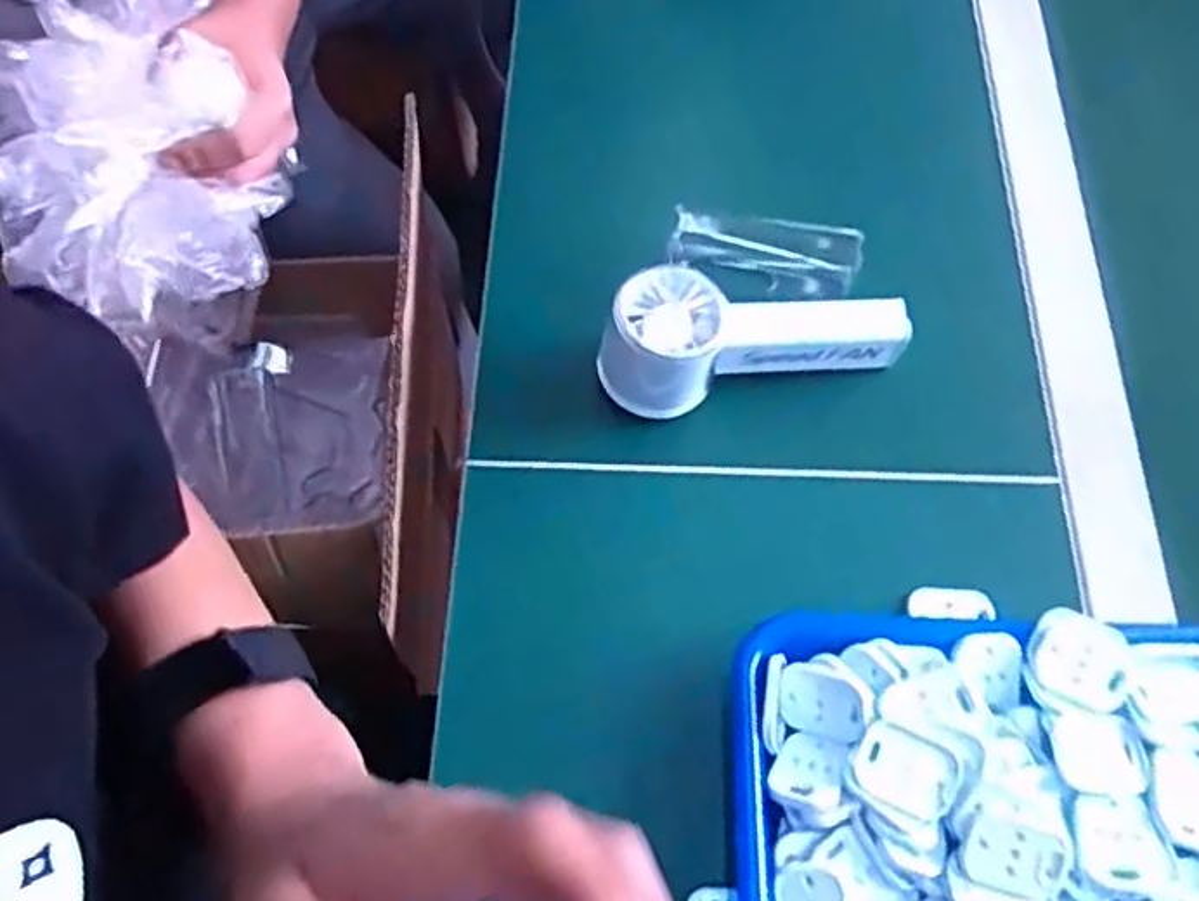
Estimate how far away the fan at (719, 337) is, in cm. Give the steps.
Edge pixels: (601, 341), (910, 341)
Actual size ~ 15.8 cm
Size in the image = 910 - 601 = 309 px
Focal length ~ 990 px
Depth = focal length * actual size / size in the image = 990 * 15.8 / 309 = 50.6 cm
